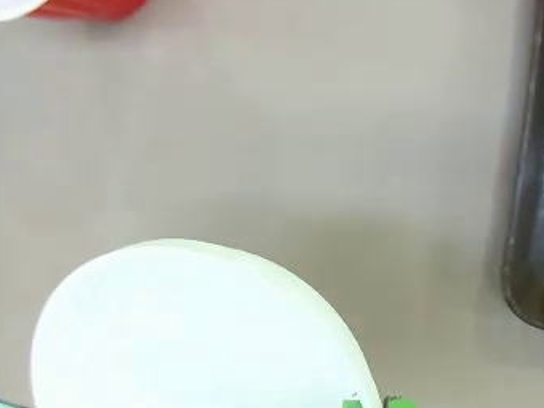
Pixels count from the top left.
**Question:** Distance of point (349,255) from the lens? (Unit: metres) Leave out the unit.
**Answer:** 0.331

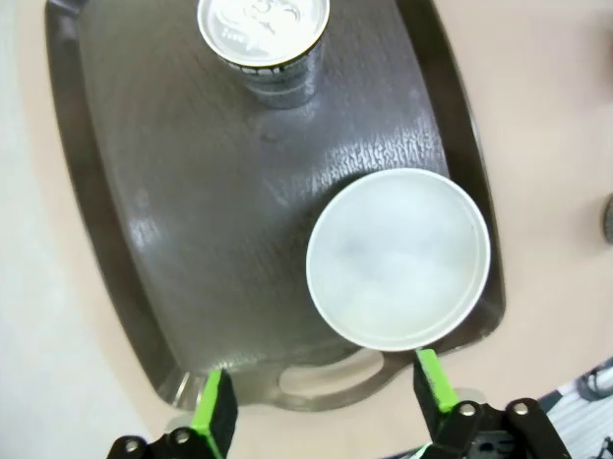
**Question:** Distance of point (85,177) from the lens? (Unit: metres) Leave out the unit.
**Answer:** 0.232

